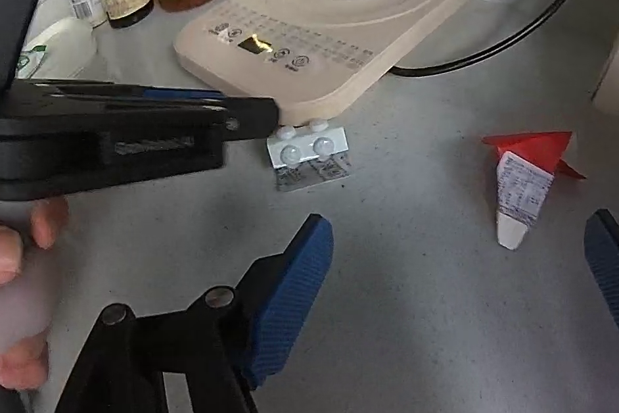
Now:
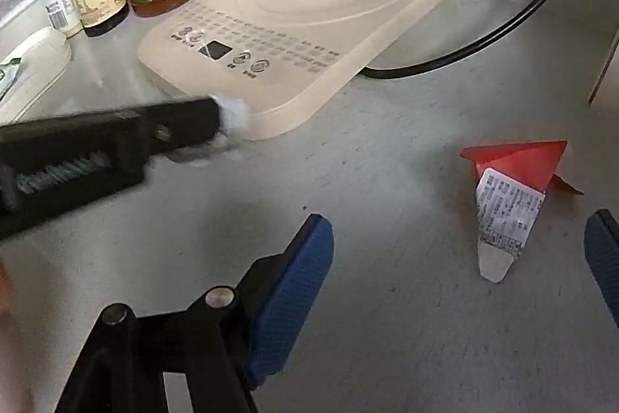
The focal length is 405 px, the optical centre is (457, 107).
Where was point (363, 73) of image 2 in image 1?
[392, 71]
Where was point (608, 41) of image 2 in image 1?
[607, 49]
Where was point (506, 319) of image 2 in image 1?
[521, 280]
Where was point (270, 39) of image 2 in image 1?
[306, 37]
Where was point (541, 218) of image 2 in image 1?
[550, 196]
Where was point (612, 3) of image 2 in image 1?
[612, 16]
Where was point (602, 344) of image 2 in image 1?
[602, 303]
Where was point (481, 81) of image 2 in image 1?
[495, 82]
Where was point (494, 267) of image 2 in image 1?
[510, 236]
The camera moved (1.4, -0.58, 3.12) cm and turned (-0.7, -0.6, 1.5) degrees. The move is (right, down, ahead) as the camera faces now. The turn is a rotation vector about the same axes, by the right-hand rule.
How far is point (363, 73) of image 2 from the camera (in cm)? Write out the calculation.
In image 1: (392, 71)
Lens distortion: small
Corrected for the turn = (392, 71) rotated by (0.7, 0.6, -1.5) degrees = (395, 68)
Disparity in x = 395 - 363 = 32 px
Pixels from centre = 395 - 457 = -62 px
Depth = (focal length × move right - pixels from centre × move ahead) / disparity = (405 × 1.4 - (-62) × 3.12) / 32 = (567 - (-193.44)) / 32 = 760.44 / 32 = 23.8 cm
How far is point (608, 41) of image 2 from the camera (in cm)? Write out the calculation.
In image 1: (607, 49)
Lens distortion: too large to triangulate
Depth ≈ 28.6 cm
